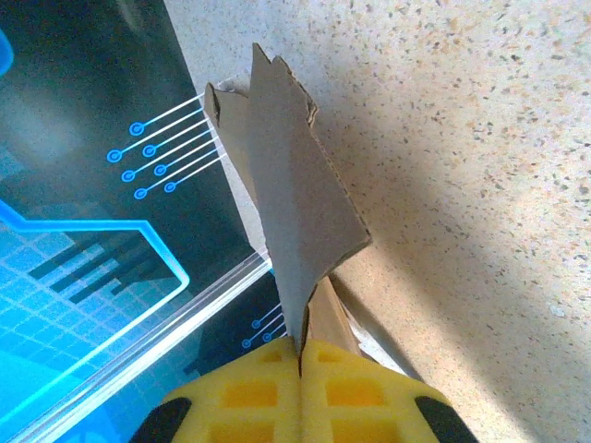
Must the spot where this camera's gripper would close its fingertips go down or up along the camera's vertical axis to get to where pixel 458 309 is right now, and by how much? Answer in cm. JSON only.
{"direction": "down", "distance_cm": 2.9}

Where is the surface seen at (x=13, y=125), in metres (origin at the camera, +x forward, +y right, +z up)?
(0.345, -0.273, 0.097)

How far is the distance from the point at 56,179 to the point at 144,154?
102mm

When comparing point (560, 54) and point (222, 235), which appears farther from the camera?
point (222, 235)

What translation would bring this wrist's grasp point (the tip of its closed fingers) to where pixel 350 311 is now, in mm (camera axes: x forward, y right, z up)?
(396, 71, -82)

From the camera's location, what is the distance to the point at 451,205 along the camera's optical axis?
0.21 metres

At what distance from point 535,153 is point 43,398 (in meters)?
0.80

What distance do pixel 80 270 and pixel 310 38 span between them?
466mm

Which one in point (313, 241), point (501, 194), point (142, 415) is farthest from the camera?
point (142, 415)

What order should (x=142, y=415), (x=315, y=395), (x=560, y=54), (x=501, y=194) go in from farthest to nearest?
(x=142, y=415)
(x=501, y=194)
(x=560, y=54)
(x=315, y=395)

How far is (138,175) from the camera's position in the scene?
47.4 cm

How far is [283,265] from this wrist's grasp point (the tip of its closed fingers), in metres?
0.03

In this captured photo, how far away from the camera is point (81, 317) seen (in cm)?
56.9

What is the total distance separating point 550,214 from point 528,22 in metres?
0.08

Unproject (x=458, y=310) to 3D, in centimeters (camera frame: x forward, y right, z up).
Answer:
(27.4, 12.3, -6.5)

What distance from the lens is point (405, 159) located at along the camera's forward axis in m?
0.22

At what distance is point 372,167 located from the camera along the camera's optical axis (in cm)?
25.1

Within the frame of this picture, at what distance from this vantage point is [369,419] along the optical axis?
5.8cm

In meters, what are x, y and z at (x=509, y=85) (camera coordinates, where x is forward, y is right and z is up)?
(0.143, 0.085, 0.056)

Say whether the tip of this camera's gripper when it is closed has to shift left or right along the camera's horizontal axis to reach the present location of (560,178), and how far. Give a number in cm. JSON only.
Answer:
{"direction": "right", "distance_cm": 10.8}

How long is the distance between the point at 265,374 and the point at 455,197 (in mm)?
170

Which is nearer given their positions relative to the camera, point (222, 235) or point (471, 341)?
point (471, 341)

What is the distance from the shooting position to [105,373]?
0.68 meters

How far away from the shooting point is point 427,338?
347 millimetres

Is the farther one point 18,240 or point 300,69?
point 18,240

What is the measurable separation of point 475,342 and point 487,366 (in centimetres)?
2.7

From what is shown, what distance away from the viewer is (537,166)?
15.4 cm
